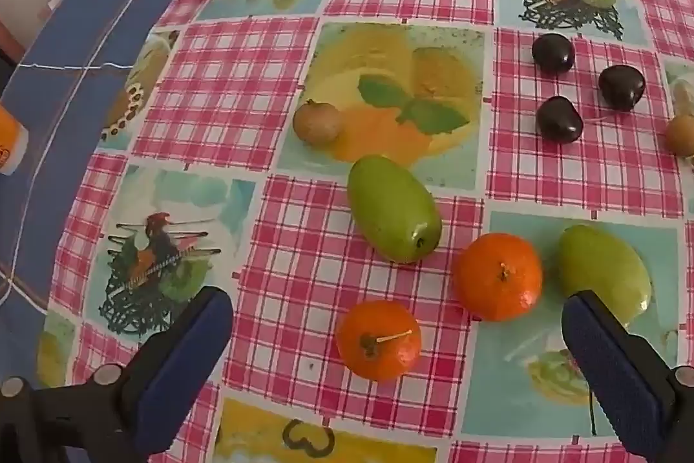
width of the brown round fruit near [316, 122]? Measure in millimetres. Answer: 25mm.
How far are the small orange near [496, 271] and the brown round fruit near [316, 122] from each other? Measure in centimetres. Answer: 12.0cm.
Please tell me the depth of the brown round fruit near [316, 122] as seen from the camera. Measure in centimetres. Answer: 20.9cm.
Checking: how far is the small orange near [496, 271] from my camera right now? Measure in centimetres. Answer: 15.6cm.
